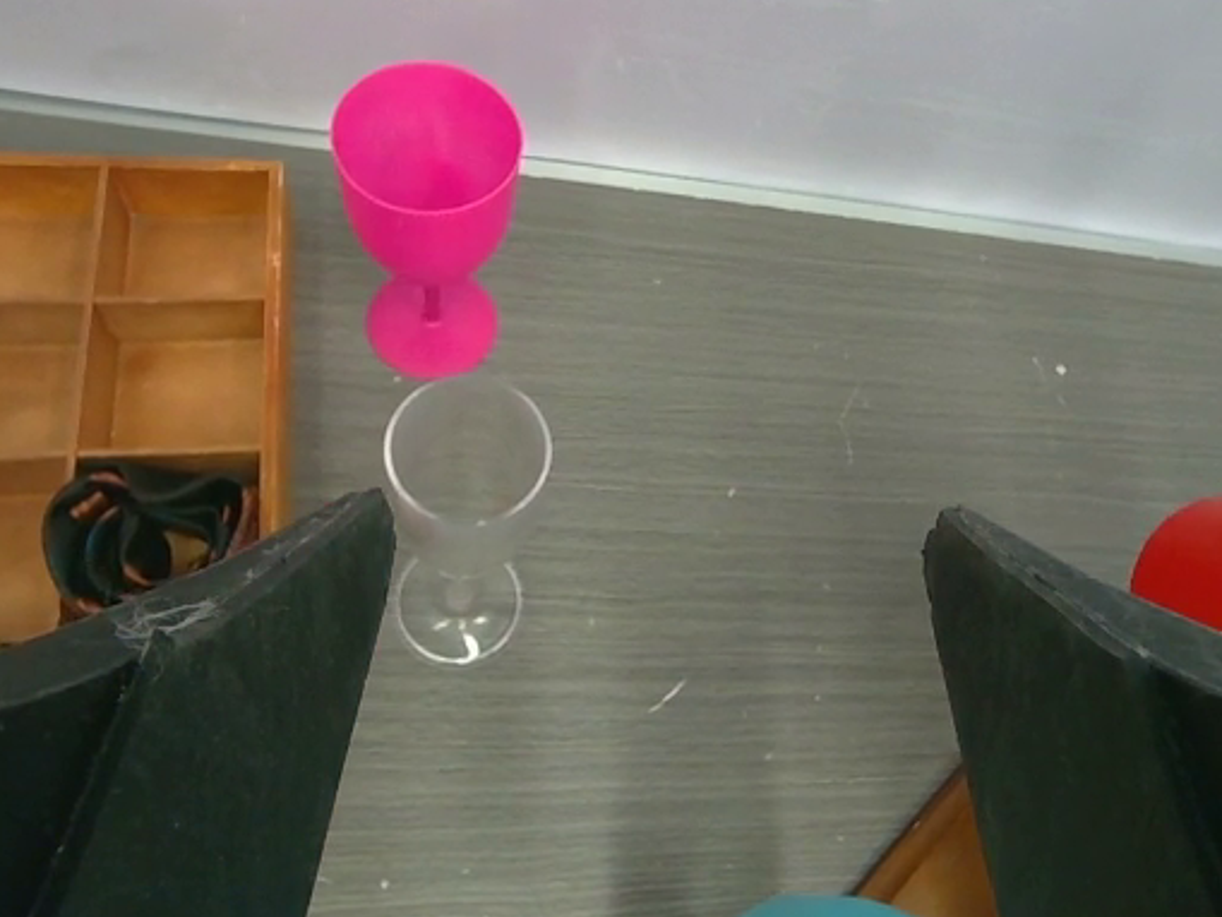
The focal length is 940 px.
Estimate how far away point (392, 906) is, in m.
0.427
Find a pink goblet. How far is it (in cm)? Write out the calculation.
Position in the image: (421, 135)
Endpoints: (349, 220), (507, 220)
Span in the image = 507 - 349 = 158 px
Actual span ≈ 7.0 cm
Depth = focal length * actual span / span in the image = 940 * 7.0 / 158 = 41.6 cm
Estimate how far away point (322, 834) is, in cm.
12.2
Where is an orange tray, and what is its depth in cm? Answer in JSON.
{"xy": [97, 298], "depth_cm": 46.6}
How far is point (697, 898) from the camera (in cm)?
45.5
